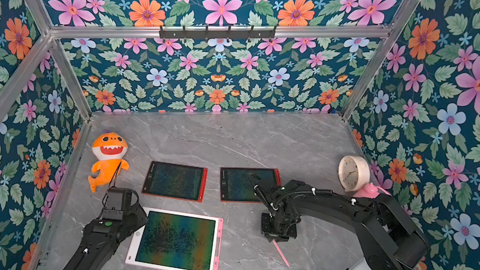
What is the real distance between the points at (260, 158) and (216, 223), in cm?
31.9
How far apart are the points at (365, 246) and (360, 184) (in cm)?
49.5
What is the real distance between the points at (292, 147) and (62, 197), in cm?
92.4
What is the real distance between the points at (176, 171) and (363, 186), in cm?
64.4
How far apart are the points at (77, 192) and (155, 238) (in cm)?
34.5
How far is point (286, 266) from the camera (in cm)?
82.2
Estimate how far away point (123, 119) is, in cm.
121.2
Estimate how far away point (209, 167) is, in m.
1.052
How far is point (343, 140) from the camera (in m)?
1.131
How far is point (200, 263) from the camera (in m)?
0.828
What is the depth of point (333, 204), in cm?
54.7
